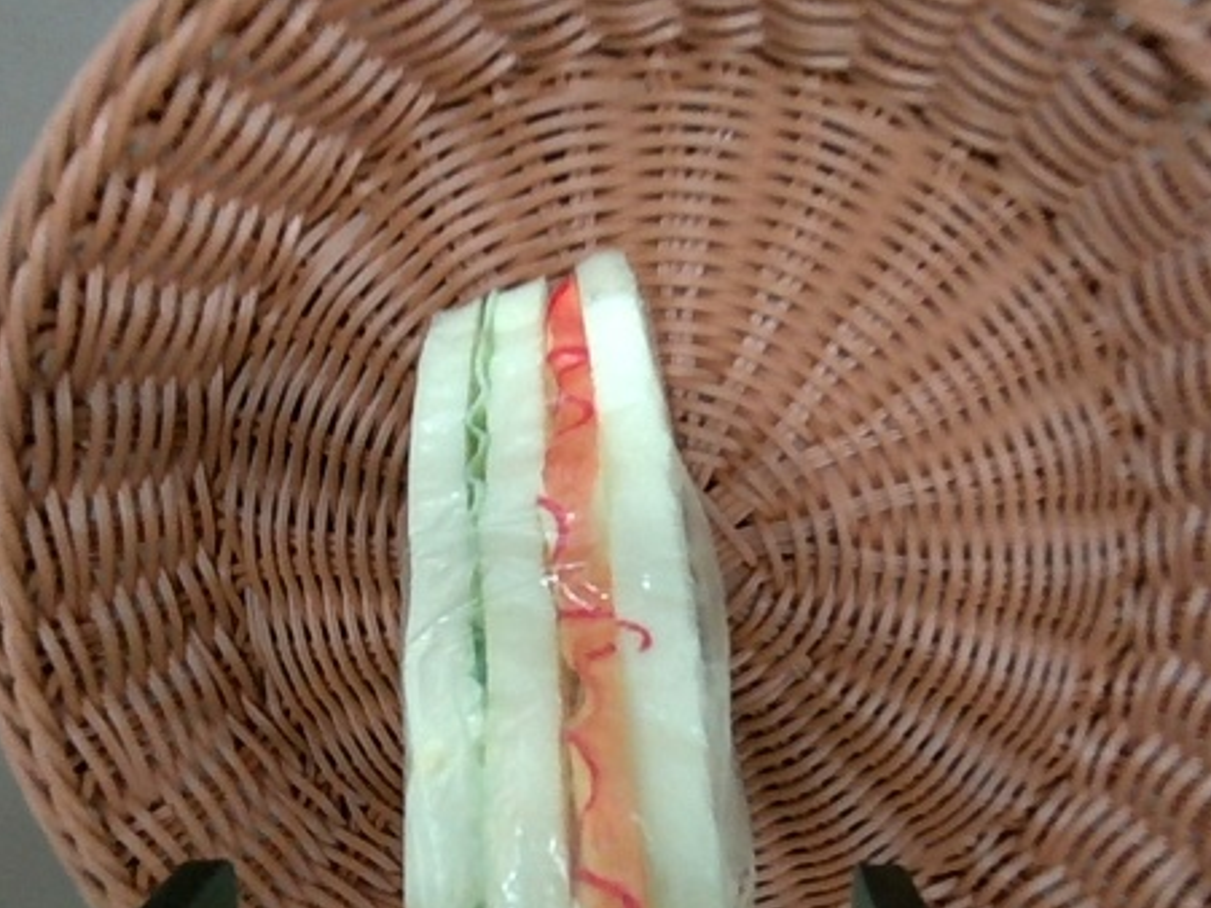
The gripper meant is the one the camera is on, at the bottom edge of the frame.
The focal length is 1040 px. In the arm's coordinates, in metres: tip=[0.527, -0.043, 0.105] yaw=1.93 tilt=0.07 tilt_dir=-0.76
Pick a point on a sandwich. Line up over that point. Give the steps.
Sandwich: at (573, 697)
Spot straight below the gripper: (552, 879)
Gap right in the picture ≈ 0.004 m
Gap up in the picture ≈ 0.027 m
Picture right, in the arm's axes = (cos(yaw), sin(yaw)) = (cos(1.93), sin(1.93)) = (-0.352, 0.936)
Picture up, in the arm's axes = (-sin(yaw), cos(yaw)) = (-0.936, -0.352)
Move = gap right * picture right + gap up * picture up = 0.004 * (-0.352, 0.936) + 0.027 * (-0.936, -0.352) = (-0.027, -0.006) m
Goal = tip + move = (0.527, -0.043) + (-0.027, -0.006) = (0.500, -0.049) m
Distance to move = sqrt((-0.027)^2 + (-0.006)^2) = 0.028 m
Lined up already (within 0.02 m)? 0.028 >= 0.02, so no
